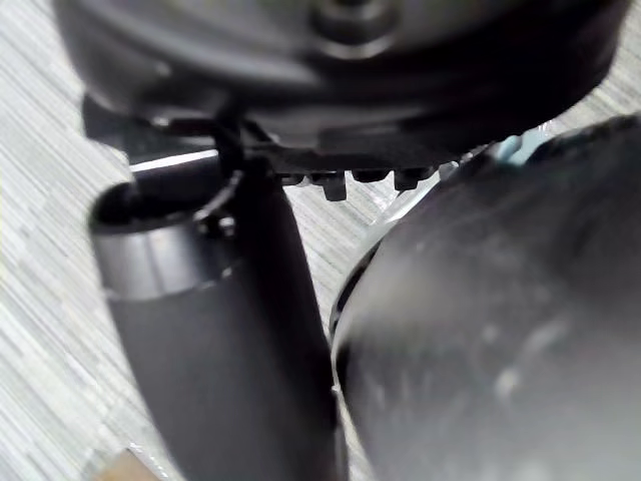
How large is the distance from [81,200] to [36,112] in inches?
10.41

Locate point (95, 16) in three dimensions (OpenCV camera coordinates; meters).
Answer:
(-0.031, -0.031, 0.039)

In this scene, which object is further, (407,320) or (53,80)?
(53,80)

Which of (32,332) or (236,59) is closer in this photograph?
(236,59)

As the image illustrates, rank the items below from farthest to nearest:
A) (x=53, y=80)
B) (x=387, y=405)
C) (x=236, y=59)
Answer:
(x=53, y=80), (x=387, y=405), (x=236, y=59)

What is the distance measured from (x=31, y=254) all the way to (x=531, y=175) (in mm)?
1272

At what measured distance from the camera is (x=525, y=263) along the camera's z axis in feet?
0.175

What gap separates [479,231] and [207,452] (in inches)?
2.64

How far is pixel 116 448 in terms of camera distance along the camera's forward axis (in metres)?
0.872

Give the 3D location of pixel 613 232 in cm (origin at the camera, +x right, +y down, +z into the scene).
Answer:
(4.4, -0.2, 4.6)

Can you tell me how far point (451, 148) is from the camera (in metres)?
0.062

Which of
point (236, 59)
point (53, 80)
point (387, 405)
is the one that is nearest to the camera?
point (236, 59)

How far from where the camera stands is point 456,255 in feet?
0.213

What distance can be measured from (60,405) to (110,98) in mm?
1464

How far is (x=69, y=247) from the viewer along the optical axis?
0.866m

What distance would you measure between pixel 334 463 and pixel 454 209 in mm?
65

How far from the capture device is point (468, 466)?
0.153ft

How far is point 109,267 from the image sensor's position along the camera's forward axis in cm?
4.3

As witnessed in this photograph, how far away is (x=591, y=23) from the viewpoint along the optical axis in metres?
0.042

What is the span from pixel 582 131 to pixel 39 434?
1.702 m

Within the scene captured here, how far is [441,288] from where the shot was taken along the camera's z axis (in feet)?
0.208

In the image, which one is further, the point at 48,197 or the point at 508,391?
the point at 48,197

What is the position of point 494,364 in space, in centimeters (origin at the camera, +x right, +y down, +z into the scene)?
(2.7, 1.9, 5.0)
